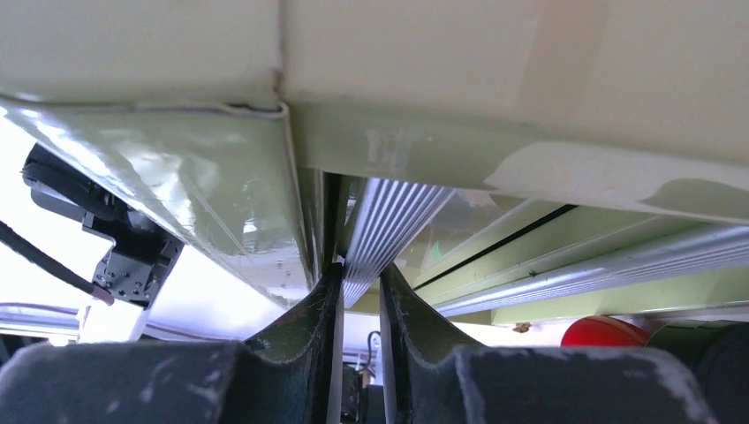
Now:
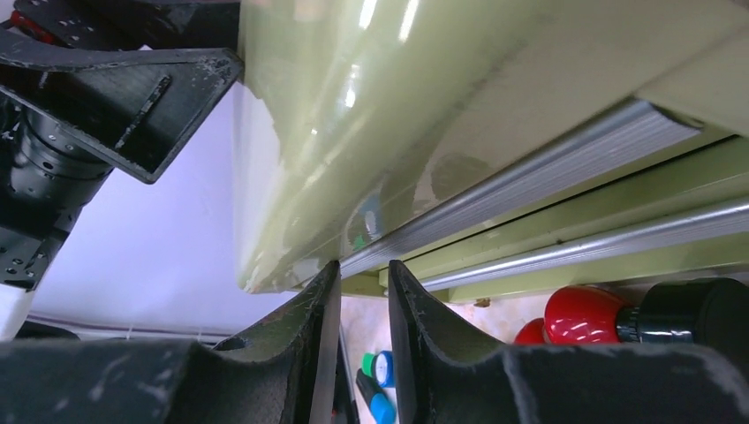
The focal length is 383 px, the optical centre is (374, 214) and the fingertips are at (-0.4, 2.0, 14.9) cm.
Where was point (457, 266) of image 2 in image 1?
[463, 292]
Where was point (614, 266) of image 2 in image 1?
[627, 298]
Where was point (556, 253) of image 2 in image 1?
[541, 285]
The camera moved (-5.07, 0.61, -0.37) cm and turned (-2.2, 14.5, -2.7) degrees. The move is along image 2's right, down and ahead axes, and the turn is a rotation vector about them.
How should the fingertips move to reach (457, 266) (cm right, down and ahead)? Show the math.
In image 1: (463, 292)
Lens distortion: small
Corrected for the turn = (463, 292) rotated by (2.2, -14.5, 2.7) degrees = (361, 277)
Shift in x = 361 - 457 = -96 px
Pixels from centre = 361 - 374 = -13 px
Depth = (focal length · move right - pixels from centre · move ahead) / shift = (383 · (-5.07) - (-13) · (-0.37)) / (-96) = (-1941.81 - 4.81) / (-96) = -1946.62 / (-96) = 20.3 cm
Right of the camera = (x - centre x) · depth / focal length = (457 - 374) · 20.3 / 383 = 4.4 cm
Down from the camera = (y - centre y) · depth / focal length = (266 - 214) · 20.3 / 383 = 2.8 cm
Offset = (right, down, depth) - fingertips = (4.4, 2.8, 20.3) - (-0.4, 2.0, 14.9) = (4.8, 0.8, 5.4) cm
Is that point where the fingertips would close? no
